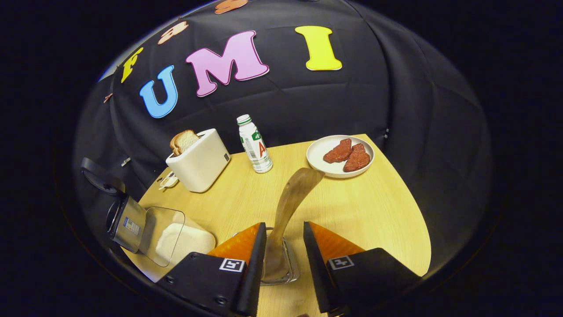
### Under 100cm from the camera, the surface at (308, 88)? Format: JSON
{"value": true}

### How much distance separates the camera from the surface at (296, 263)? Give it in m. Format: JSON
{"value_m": 0.184}

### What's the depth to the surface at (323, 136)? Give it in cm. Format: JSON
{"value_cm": 65.6}

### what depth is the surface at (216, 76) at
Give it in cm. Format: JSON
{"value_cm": 47.7}

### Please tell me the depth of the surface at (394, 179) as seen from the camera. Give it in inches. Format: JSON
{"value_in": 10.4}

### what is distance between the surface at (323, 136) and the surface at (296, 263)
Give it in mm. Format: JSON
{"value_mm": 606}

